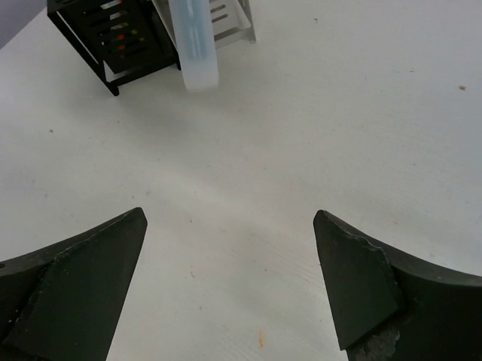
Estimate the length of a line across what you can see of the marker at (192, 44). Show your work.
Actual span ≈ 2.3 cm
Edges: (177, 47), (214, 41)
Apparent span = √((214 - 177)² + (47 - 41)²) = 37 px
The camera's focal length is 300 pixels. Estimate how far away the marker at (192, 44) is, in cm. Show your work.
Depth = focal length × actual span / apparent span = 300 × 2.3 / 37 = 18.6 cm
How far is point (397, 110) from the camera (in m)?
0.33
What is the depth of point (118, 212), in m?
0.34
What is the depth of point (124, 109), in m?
0.41
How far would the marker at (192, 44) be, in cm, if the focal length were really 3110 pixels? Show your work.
Depth = focal length × actual span / apparent span = 3110 × 2.3 / 37 = 193.3 cm
